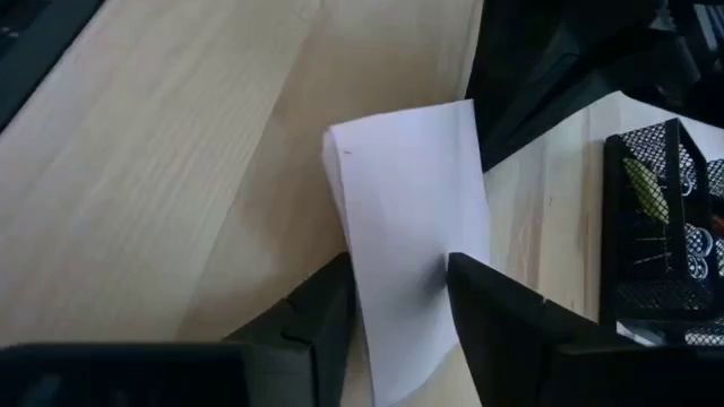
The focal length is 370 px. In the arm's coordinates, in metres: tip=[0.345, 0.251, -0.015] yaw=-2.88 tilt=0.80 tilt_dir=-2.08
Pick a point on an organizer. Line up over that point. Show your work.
Organizer: at (662, 282)
Where the gripper would land: (398, 267)
Offset right in the picture ≈ 0.139 m
Offset up in the picture ≈ -0.006 m
Picture right, in the arm's axes = (cos(yaw), sin(yaw)) = (cos(-2.88), sin(-2.88)) = (-0.966, -0.259)
Picture up, in the arm's axes = (-sin(yaw), cos(yaw)) = (0.259, -0.966)
Move = offset right × picture right + offset up × picture up = 0.139 × (-0.966, -0.259) + (-0.006) × (0.259, -0.966) = (-0.136, -0.030) m
New position = tip + move = (0.345, 0.251) + (-0.136, -0.030) = (0.209, 0.221) m
Distance to move = √((-0.136)² + (-0.030)²) = 0.139 m
Lined up already (within 0.02 m)? 0.139 ≥ 0.02, so no
